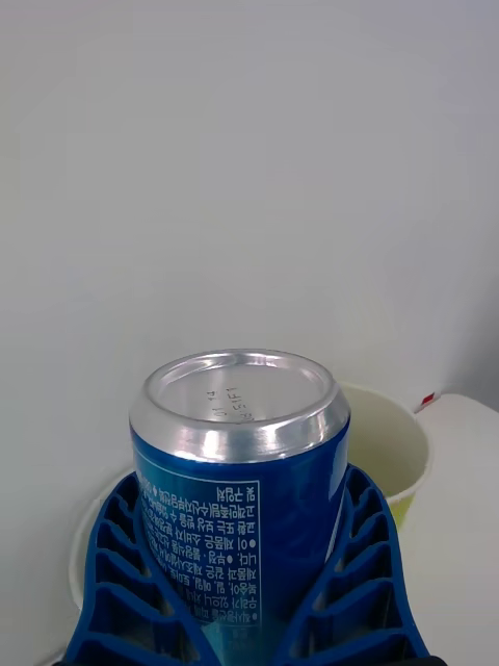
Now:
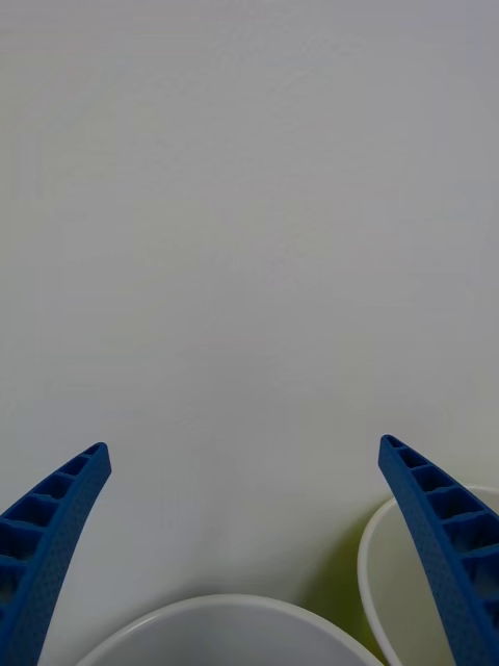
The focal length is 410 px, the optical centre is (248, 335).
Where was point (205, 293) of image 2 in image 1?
[148, 286]
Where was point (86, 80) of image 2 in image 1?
[81, 194]
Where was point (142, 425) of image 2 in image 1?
[123, 355]
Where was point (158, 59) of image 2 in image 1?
[113, 178]
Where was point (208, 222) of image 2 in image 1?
[146, 250]
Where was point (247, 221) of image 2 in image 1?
[167, 246]
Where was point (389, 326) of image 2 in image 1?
[257, 290]
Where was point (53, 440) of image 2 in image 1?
[80, 366]
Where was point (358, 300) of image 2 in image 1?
[235, 278]
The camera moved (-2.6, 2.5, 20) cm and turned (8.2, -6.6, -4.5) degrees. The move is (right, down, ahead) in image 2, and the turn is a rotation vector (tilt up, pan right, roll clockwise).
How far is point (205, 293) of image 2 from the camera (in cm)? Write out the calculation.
In image 1: (148, 286)
Lens distortion: small
With the camera's turn undone = (148, 286) rotated by (-8.2, 6.6, 4.5) degrees = (199, 340)
Shift in y = 340 - 293 = 47 px
Pixels from centre = 340 - 335 = 5 px
Depth = (focal length * move down - pixels from centre * move ahead) / shift = (410 * 2.5 - 5 * 20) / 47 = (1025 - 100) / 47 = 925 / 47 = 19.7 cm
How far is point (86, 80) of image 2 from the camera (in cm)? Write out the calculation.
In image 1: (81, 194)
Lens distortion: small
With the camera's turn undone = (81, 194) rotated by (-8.2, 6.6, 4.5) degrees = (147, 251)
Shift in y = 251 - 80 = 171 px
Pixels from centre = 251 - 335 = -84 px
Depth = (focal length * move down - pixels from centre * move ahead) / shift = (410 * 2.5 - (-84) * 20) / 171 = (1025 - (-1680)) / 171 = 2705 / 171 = 15.8 cm
